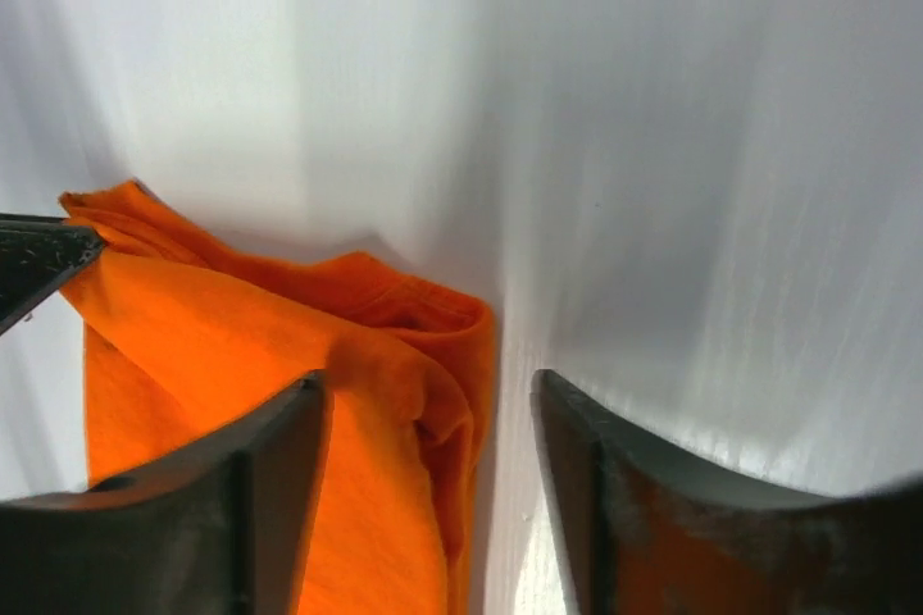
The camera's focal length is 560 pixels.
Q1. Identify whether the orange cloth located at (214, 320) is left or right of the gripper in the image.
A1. left

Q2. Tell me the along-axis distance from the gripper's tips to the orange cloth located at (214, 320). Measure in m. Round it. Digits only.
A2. 0.03

